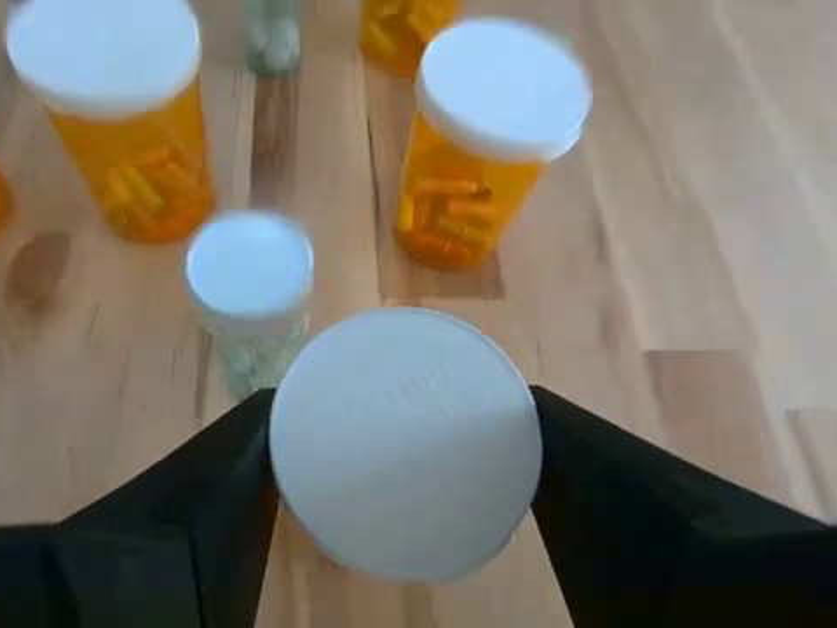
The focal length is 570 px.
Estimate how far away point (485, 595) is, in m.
0.153
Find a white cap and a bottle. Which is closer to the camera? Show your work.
White cap: pixel (405, 443), depth ≈ 9.0 cm
Bottle: pixel (250, 259), depth ≈ 11.7 cm
Comparison: 9.0 < 11.7
Closer: white cap
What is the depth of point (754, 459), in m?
0.179
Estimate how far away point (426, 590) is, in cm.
15.2
